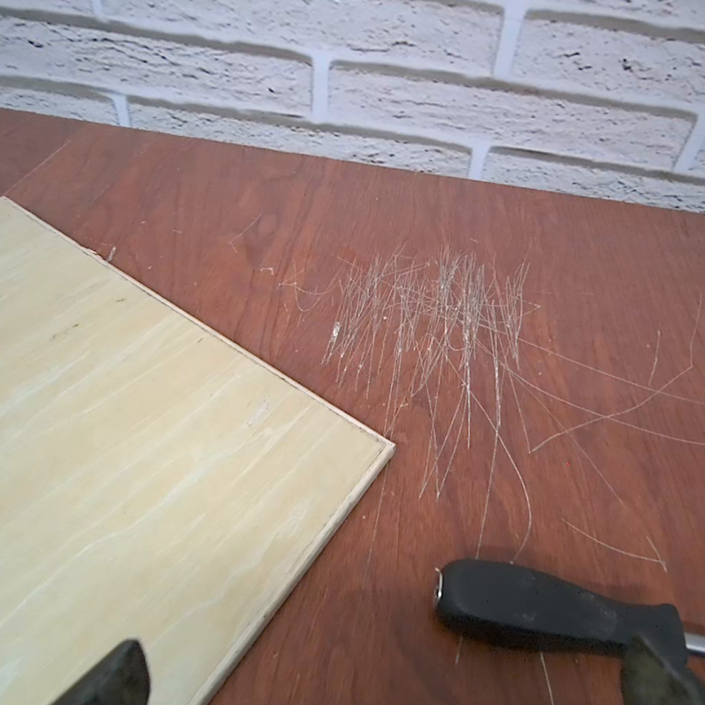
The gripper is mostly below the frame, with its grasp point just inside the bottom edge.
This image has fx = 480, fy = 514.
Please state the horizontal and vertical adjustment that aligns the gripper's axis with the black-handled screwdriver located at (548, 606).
right: 54 mm, down: 47 mm
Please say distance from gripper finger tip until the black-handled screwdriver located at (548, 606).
approx. 91 mm
